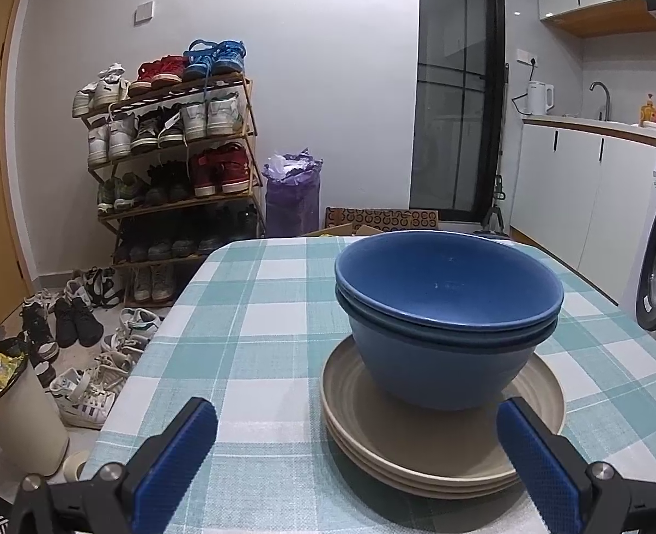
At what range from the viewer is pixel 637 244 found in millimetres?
981

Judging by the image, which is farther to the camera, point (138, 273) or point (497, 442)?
point (138, 273)

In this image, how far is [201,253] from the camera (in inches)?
47.15

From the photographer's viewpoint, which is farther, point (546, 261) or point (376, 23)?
point (376, 23)

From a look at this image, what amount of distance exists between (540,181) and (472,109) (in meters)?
0.633

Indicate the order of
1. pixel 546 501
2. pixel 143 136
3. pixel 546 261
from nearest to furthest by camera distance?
pixel 546 501
pixel 546 261
pixel 143 136

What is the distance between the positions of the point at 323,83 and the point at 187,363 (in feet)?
4.046

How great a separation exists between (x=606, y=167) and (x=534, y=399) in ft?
5.222

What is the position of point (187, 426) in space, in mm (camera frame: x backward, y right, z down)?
(-85, -43, 46)

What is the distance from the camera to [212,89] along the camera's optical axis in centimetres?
104.7

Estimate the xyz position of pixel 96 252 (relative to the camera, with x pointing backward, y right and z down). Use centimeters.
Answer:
(-146.8, -123.3, -10.9)

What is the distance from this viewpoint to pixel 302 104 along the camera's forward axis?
124.2cm

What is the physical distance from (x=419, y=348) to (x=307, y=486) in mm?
126

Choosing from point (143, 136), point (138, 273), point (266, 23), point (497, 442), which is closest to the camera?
point (497, 442)

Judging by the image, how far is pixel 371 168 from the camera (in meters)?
1.370

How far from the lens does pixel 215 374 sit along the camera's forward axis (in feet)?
0.996

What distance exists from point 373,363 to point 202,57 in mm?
1223

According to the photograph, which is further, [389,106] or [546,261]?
[389,106]

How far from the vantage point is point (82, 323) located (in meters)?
1.058

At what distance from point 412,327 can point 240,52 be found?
1.264 meters

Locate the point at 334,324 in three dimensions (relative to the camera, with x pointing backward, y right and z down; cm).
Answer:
(-38.5, 0.7, 6.7)

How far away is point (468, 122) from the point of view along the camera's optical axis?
1.901m

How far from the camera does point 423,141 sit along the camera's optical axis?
6.427ft
